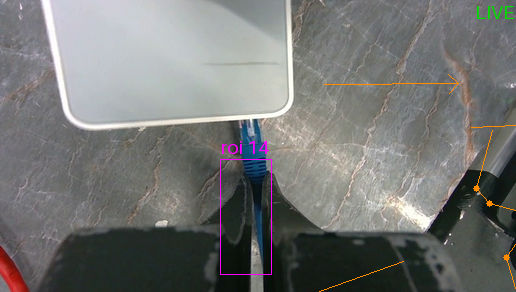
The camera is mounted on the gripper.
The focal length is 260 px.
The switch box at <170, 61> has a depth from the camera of 11.9 cm.
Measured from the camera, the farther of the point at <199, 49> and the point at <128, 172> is the point at <128, 172>.
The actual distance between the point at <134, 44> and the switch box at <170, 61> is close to 1.7 cm.
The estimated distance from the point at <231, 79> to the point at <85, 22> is 6.6 cm.
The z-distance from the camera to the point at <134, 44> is 11.6 cm.
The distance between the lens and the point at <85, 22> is 11.2 cm.
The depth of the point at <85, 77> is 11.6 cm.
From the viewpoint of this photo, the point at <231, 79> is 12.4 cm away.
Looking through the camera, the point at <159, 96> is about 12.2 cm away.
